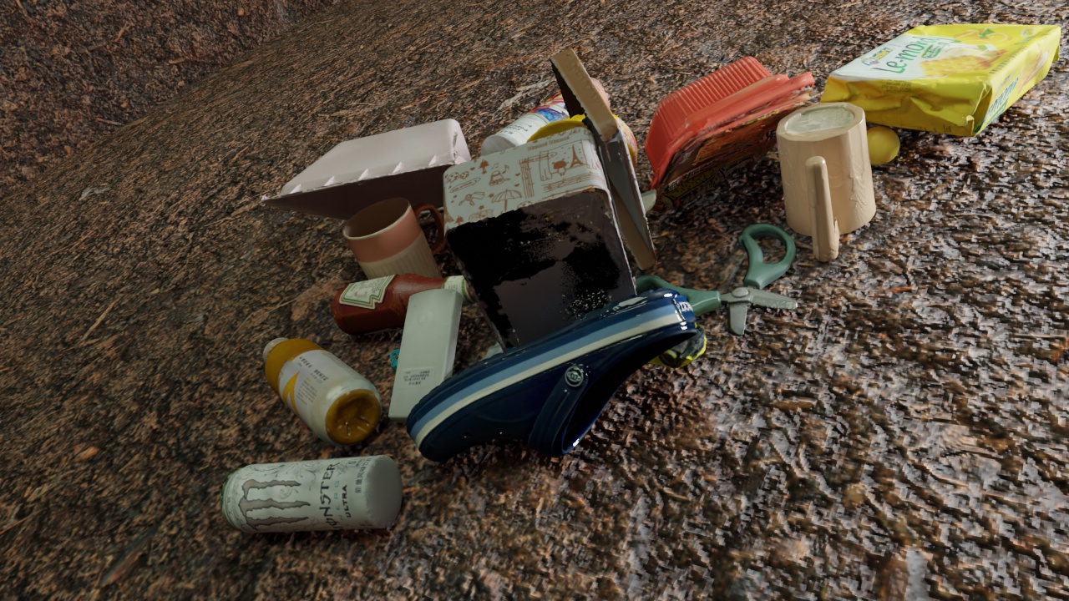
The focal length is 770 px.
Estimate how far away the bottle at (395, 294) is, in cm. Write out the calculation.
Edges: (332, 314), (468, 286)
Physical span across the line of sight: about 14.9 cm
Span in pixels = sqrt((468 - 332)^2 + (314 - 286)^2) = 139 px
Depth = focal length * physical span / span in pixels = 770 * 14.9 / 139 = 82.5 cm
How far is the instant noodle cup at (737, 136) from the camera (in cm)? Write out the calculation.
Edges: (650, 185), (815, 80)
Physical span across the line of sight: about 20.6 cm
Span in pixels = sqrt((815 - 650)^2 + (185 - 80)^2) = 196 px
Depth = focal length * physical span / span in pixels = 770 * 20.6 / 196 = 80.9 cm
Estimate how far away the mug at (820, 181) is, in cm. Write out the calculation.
Edges: (814, 104), (833, 260)
Physical span across the line of sight: about 14.8 cm
Span in pixels = sqrt((833 - 814)^2 + (260 - 104)^2) = 157 px
Depth = focal length * physical span / span in pixels = 770 * 14.8 / 157 = 72.6 cm
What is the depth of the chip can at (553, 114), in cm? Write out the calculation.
Edges: (480, 147), (604, 89)
Physical span across the line of sight: about 18.5 cm
Span in pixels = sqrt((604 - 480)^2 + (147 - 89)^2) = 137 px
Depth = focal length * physical span / span in pixels = 770 * 18.5 / 137 = 104.0 cm
